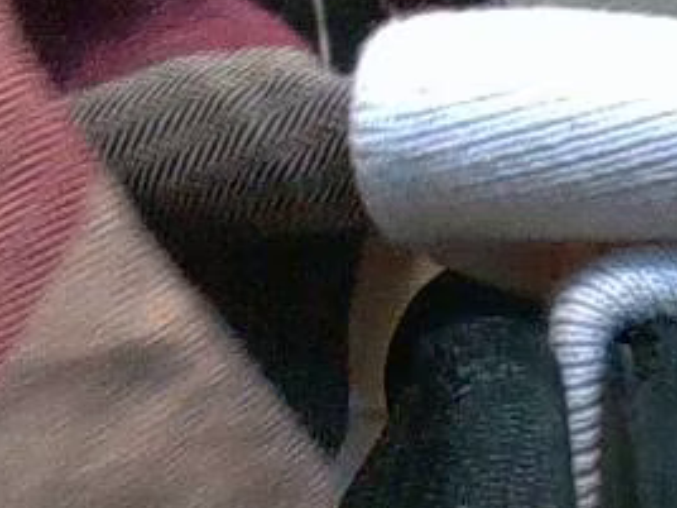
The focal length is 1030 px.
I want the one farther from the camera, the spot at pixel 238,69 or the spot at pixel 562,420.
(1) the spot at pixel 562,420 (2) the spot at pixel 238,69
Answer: 2
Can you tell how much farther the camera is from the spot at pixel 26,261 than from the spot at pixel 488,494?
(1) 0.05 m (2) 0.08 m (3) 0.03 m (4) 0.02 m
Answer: 3
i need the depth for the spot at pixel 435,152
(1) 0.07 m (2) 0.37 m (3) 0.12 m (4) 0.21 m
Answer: 1
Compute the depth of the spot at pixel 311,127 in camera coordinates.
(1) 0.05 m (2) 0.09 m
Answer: 2
